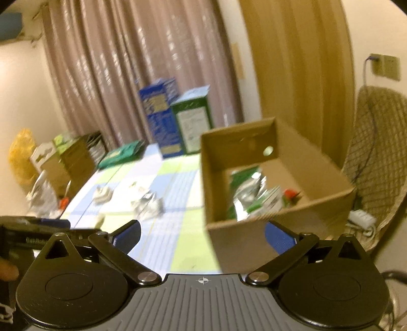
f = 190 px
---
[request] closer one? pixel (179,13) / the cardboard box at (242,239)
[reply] The cardboard box at (242,239).
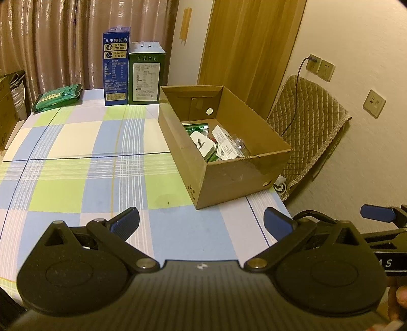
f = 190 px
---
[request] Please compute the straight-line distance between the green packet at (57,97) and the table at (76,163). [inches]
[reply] 14.1 inches.
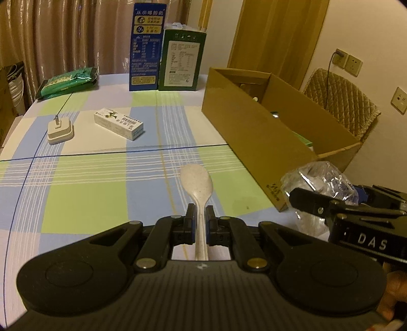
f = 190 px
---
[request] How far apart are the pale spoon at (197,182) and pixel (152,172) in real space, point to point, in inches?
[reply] 6.1 inches.
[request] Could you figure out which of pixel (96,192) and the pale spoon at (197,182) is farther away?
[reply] Pixel (96,192).
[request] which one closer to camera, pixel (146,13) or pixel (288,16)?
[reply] Pixel (146,13).
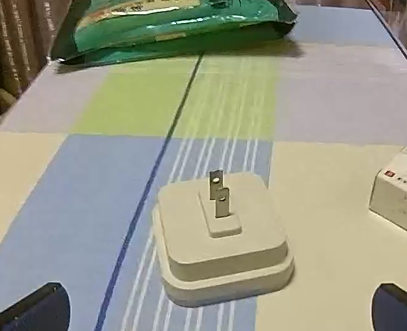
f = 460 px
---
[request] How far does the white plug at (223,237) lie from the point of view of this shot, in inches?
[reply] 7.8 inches.
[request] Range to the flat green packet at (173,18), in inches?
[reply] 14.5 inches.
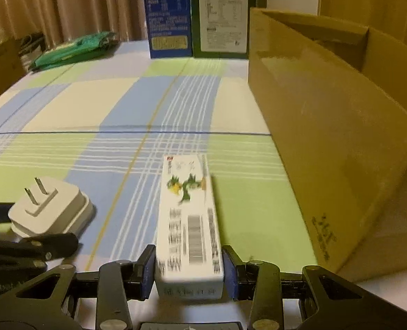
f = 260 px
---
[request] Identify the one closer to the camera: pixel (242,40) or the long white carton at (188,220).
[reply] The long white carton at (188,220).
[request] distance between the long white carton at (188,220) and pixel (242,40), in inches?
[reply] 16.7 inches.
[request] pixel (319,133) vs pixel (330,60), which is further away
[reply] Pixel (319,133).
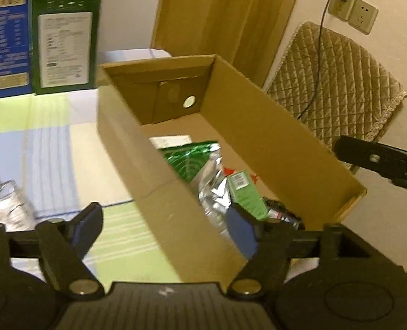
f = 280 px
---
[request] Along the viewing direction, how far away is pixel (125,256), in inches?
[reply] 11.0 inches.
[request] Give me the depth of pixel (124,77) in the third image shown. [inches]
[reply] 22.5 inches.
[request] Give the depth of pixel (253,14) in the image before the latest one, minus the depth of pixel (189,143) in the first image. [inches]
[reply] -13.7 inches.
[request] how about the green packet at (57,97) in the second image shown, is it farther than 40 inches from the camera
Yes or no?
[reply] No.
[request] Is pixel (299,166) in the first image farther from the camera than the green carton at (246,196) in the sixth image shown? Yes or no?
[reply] Yes.
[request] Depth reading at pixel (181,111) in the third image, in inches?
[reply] 17.8 inches.
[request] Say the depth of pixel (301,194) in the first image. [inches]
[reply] 14.8 inches.
